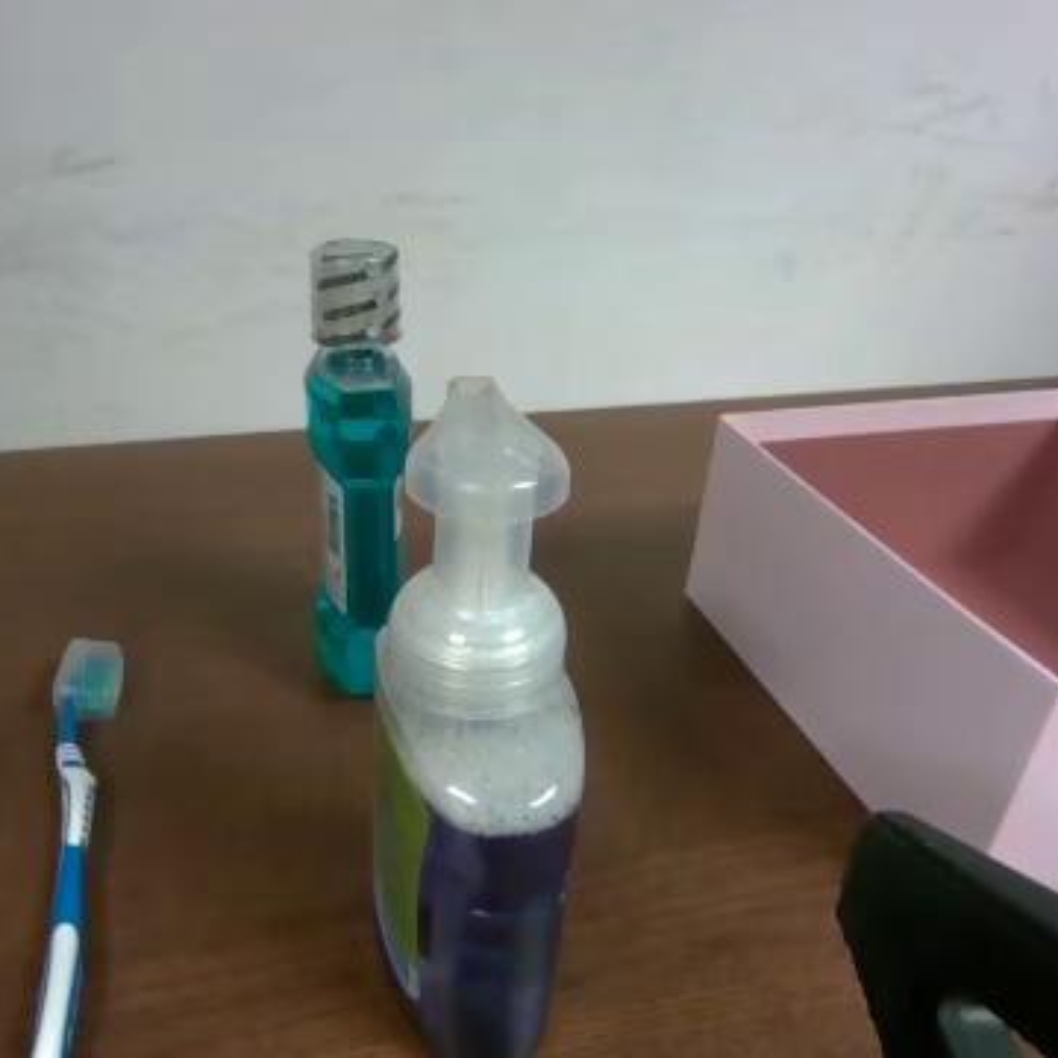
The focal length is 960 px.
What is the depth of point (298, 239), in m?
0.581
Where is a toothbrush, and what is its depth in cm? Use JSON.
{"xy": [86, 689], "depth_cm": 37.0}
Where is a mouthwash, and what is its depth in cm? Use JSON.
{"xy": [354, 377], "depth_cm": 33.7}
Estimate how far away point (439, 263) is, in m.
0.604
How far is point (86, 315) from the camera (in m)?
0.580
